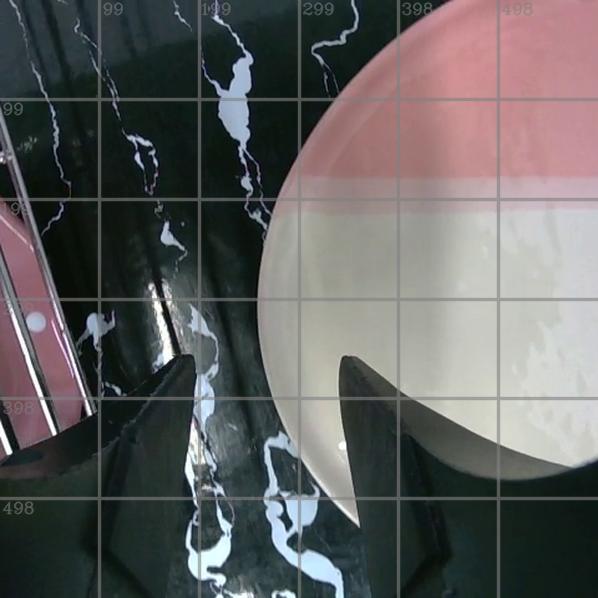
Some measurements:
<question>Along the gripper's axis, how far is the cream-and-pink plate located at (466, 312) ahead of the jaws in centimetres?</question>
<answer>Around 2.4 cm.</answer>
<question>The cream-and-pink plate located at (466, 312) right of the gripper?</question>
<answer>Yes.</answer>
